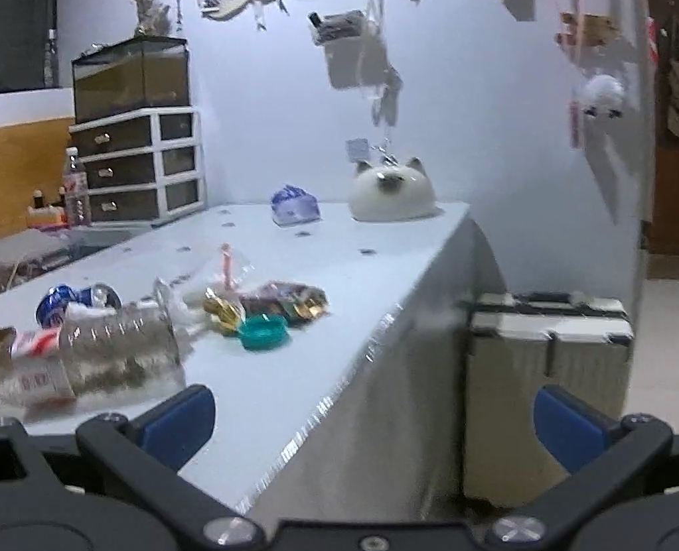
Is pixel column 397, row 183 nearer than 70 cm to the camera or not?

No

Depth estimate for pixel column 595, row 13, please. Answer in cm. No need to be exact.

85 cm

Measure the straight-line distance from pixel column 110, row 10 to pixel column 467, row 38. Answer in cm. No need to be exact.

114 cm

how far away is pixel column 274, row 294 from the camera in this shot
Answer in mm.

551 mm

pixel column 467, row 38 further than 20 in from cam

Yes

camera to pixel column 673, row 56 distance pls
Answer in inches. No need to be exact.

91 in

